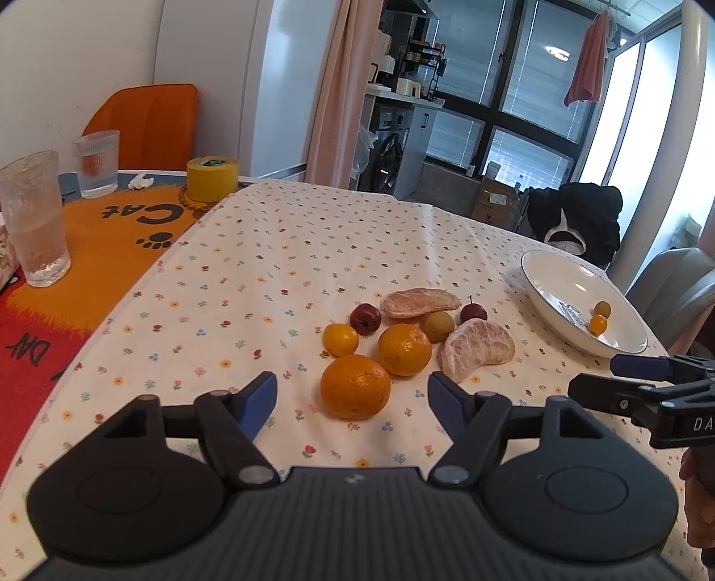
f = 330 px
- Measuring horizontal pixel position from the image's left edge, is the yellow tape roll nearer to that edge than the brown-green round fruit at (435, 325)?
- yes
- If a grayscale depth render shows close things white and distant things black, which would be whiter, the orange at (353, 384) or the yellow tape roll?
- the orange
- In the picture, if the yellow tape roll slid a little to the right, would the sideways gap between the yellow tape roll and the brown-green round fruit at (435, 325) widen?
- no
- If someone said the yellow tape roll is nearer the camera than the orange at (353, 384), would they be wrong or right?
- wrong
